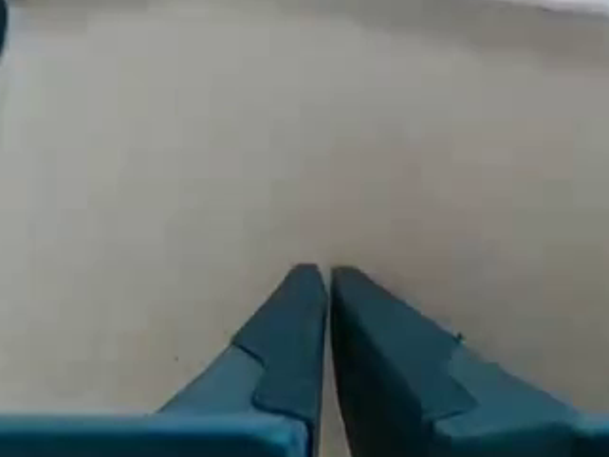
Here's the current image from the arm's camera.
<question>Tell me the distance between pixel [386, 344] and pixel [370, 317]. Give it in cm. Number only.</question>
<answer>0.8</answer>
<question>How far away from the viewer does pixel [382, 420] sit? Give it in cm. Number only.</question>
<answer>7.5</answer>
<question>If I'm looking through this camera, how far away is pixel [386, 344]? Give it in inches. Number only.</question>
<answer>3.0</answer>
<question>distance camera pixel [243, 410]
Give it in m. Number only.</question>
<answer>0.060</answer>
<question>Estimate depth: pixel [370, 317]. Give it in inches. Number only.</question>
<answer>3.3</answer>
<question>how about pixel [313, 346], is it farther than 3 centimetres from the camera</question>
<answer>Yes.</answer>
